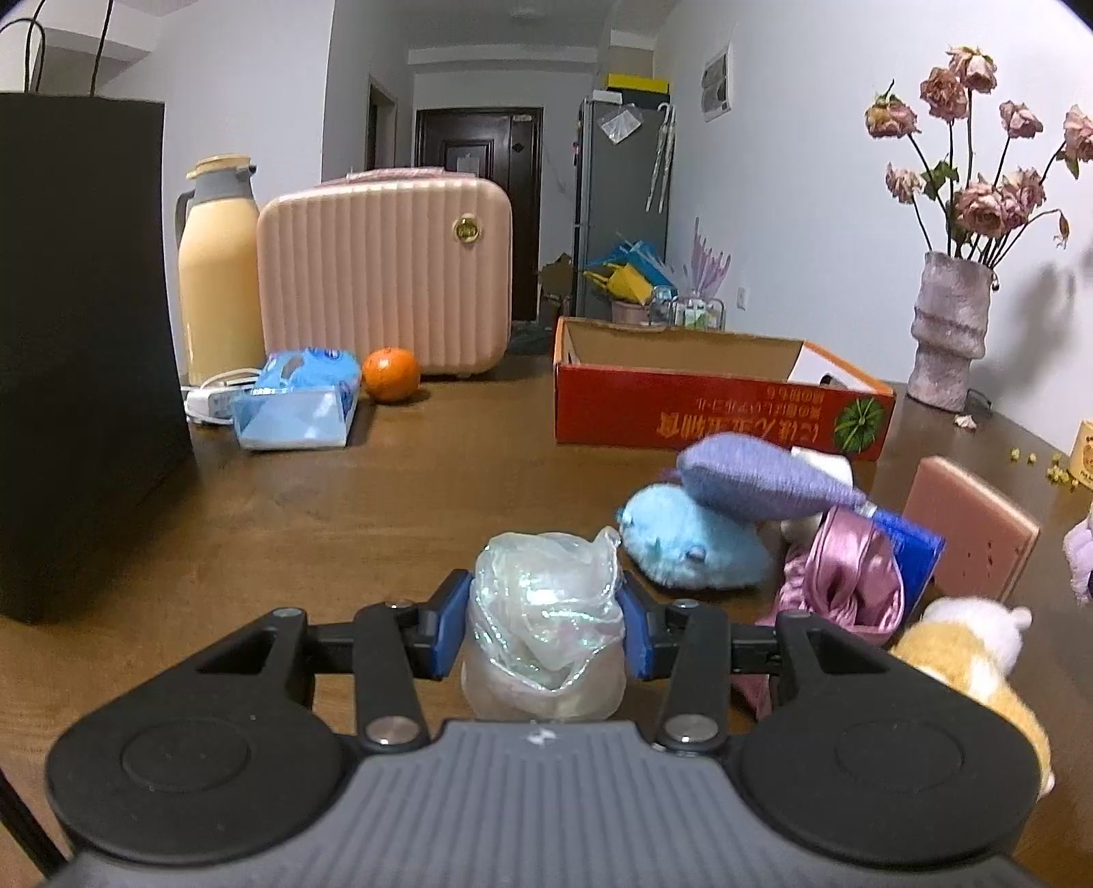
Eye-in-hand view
- Now find how far the yellow thermos at 219,274 is from the pink satin scrunchie at 848,581. Answer in a sentence.
- They're about 68.7 cm apart.
- Tell me the distance from the camera to the purple pillow at 759,479. Tell me briefly.
- Maybe 21.8 cm.
- Farther one, the blue plush at 690,547 or the pink satin scrunchie at 848,581? Answer in a sentence.
- It would be the blue plush.
- From this photo, how wide is the blue plush at 690,547? Tell me briefly.
- Just about 4.6 cm.
- Order the open red cardboard box at 718,404 and the pink sponge at 971,540 by distance to the camera: which is closest? Tell me briefly.
- Going with the pink sponge.
- The wooden table at 342,520 — depth? Answer in a sentence.
- The camera is 31.8 cm from the wooden table at 342,520.
